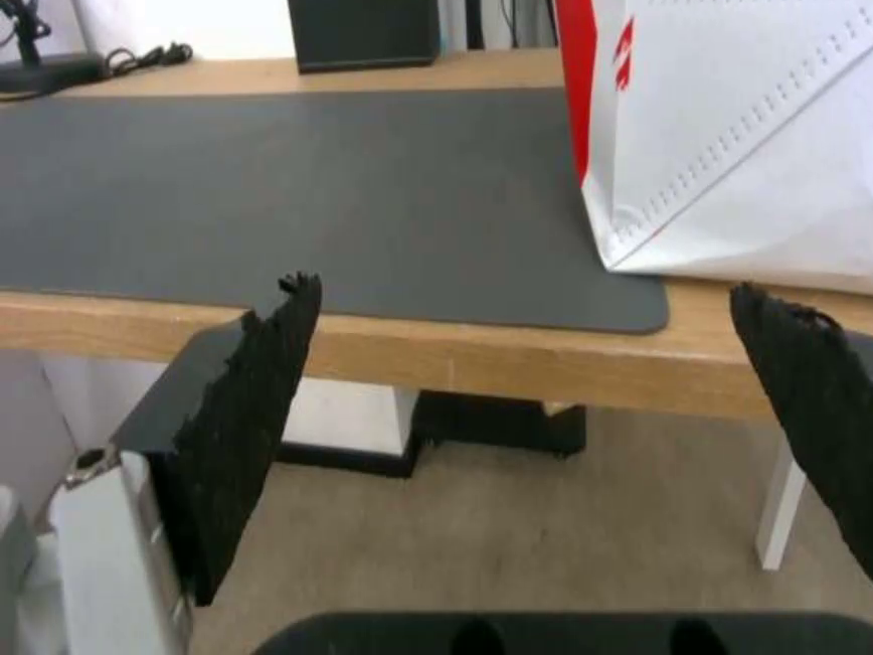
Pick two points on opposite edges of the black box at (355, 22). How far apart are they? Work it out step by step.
Actual size: about 20.9 cm
Opposite edges: (293, 27), (438, 16)
Size in pixels = sqrt((438 - 293)^2 + (27 - 16)^2) = 145 px
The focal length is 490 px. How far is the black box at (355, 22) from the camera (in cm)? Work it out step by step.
Distance from the camera = focal length * actual size / size in pixels = 490 * 20.9 / 145 = 70.6 cm
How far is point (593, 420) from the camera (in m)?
1.452
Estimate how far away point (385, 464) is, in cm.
133.1
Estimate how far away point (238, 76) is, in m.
0.736
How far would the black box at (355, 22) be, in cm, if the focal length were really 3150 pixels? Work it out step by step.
Distance from the camera = focal length * actual size / size in pixels = 3150 * 20.9 / 145 = 454.0 cm
